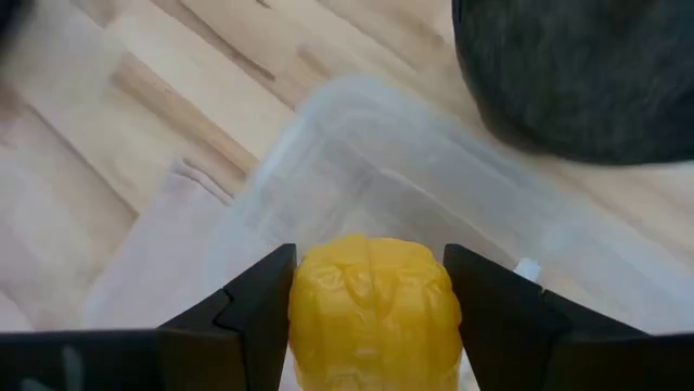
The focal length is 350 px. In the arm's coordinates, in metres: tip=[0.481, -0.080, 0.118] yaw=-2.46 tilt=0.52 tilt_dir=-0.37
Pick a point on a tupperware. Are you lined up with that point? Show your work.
Tupperware: at (358, 163)
Spot straight below the gripper: (378, 258)
Error right in the picture ≈ -0.035 m
Error up in the picture ≈ 0.052 m
Picture right, in the arm's axes = (cos(yaw), sin(yaw)) = (cos(-2.46), sin(-2.46)) = (-0.777, -0.630)
Picture up, in the arm's axes = (-sin(yaw), cos(yaw)) = (0.630, -0.777)
Move = error right * picture right + error up * picture up = -0.035 * (-0.777, -0.630) + 0.052 * (0.630, -0.777) = (0.060, -0.018) m
Goal = tip + move = (0.481, -0.080) + (0.060, -0.018) = (0.541, -0.098) m
Length of the move = sqrt(0.060^2 + (-0.018)^2) = 0.063 m
Lined up (within 0.02 m)? 0.063 >= 0.02, so no
